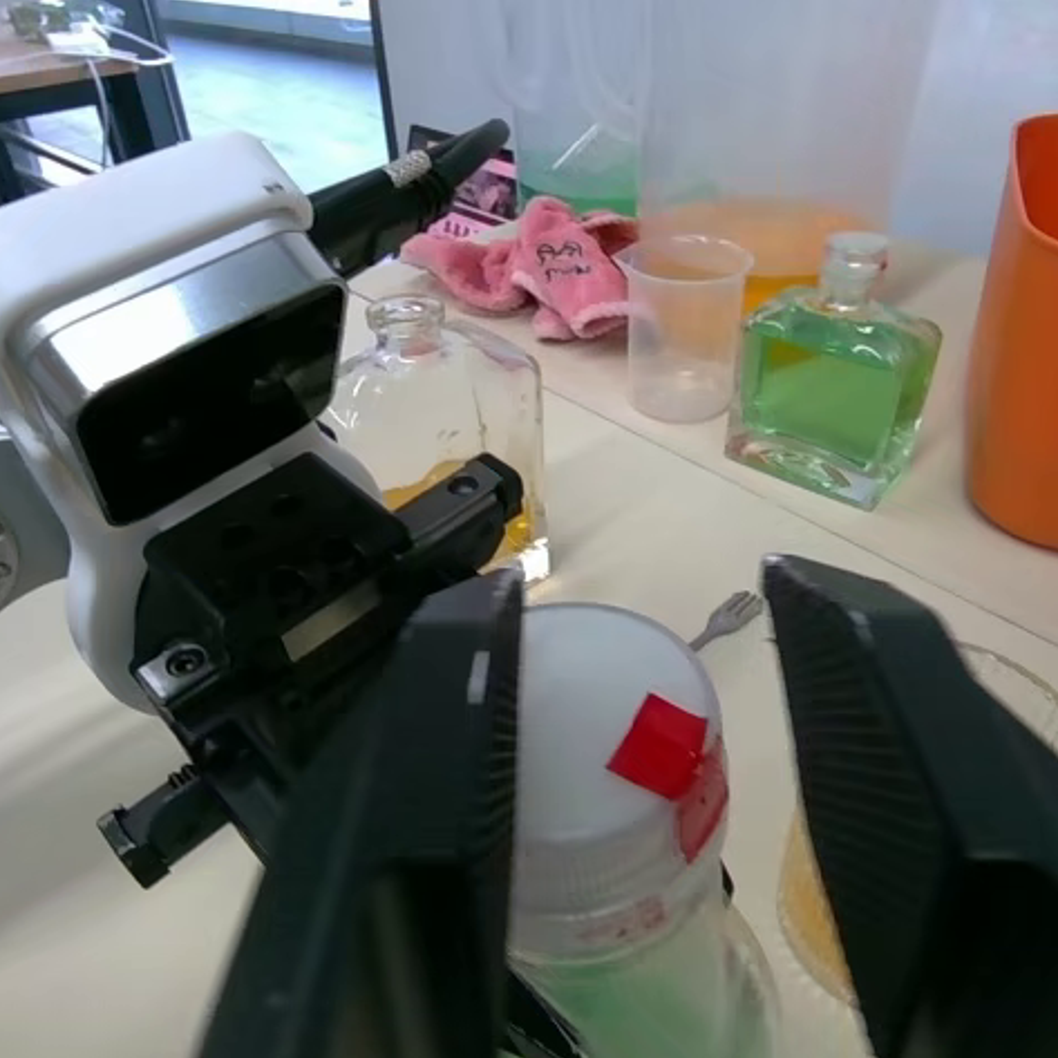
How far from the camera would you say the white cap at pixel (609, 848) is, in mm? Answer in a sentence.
In this image, the depth of the white cap at pixel (609, 848) is roughly 97 mm.
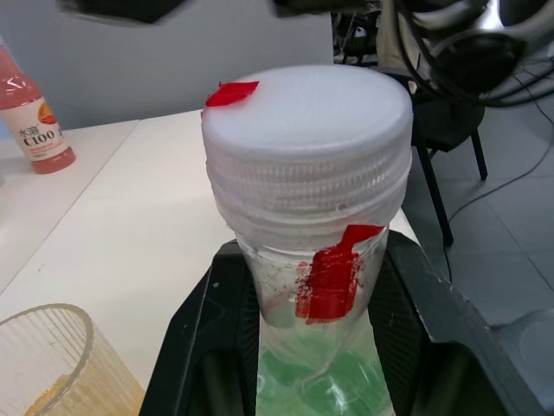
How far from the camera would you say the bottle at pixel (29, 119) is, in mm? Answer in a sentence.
In this image, the depth of the bottle at pixel (29, 119) is roughly 482 mm.
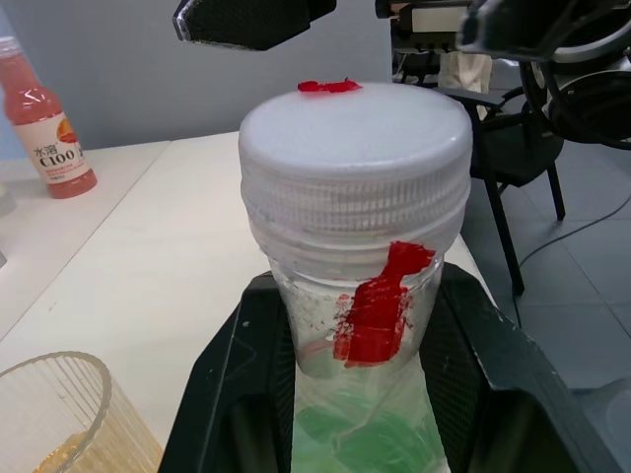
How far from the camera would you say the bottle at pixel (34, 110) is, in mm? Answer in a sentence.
In this image, the depth of the bottle at pixel (34, 110) is roughly 473 mm.
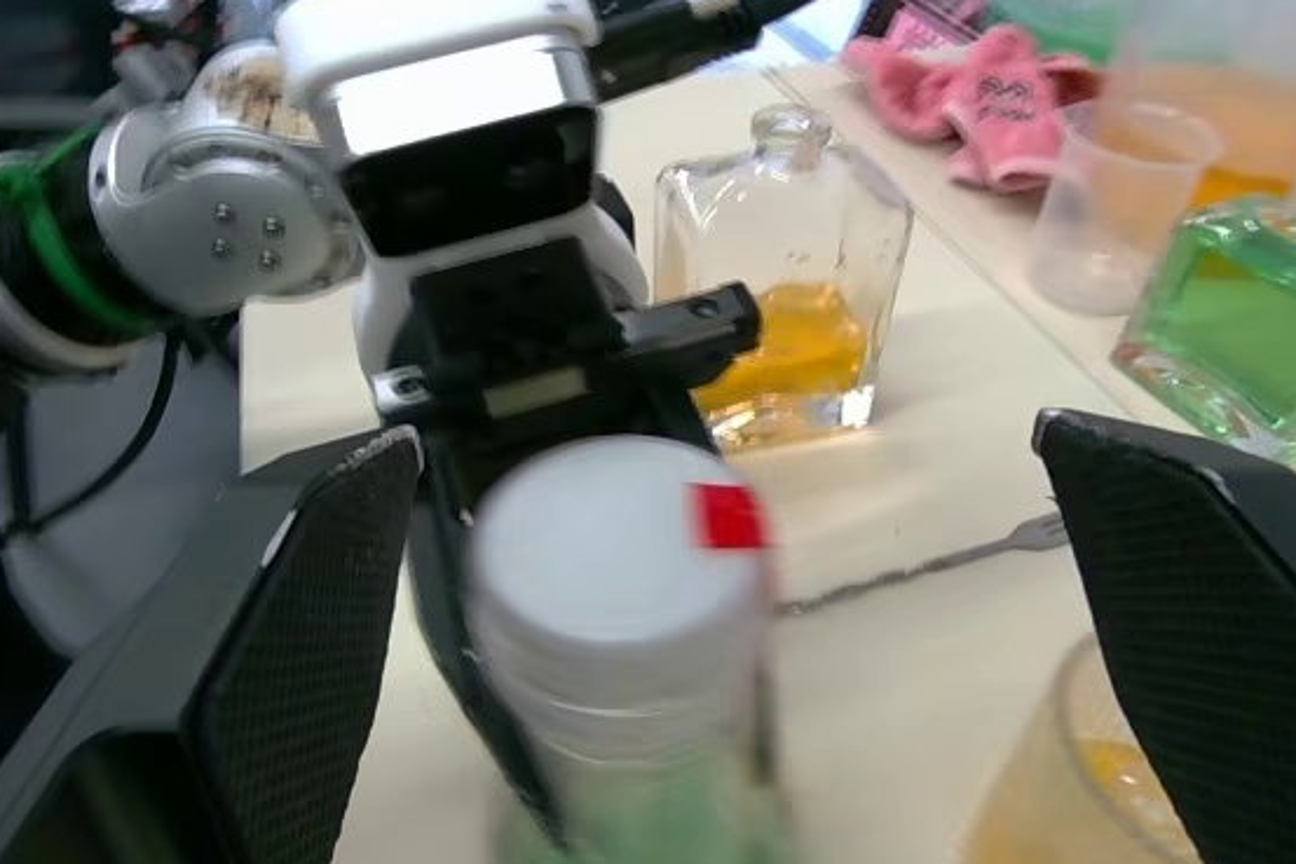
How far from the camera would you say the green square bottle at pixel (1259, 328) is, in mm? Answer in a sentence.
In this image, the depth of the green square bottle at pixel (1259, 328) is roughly 381 mm.
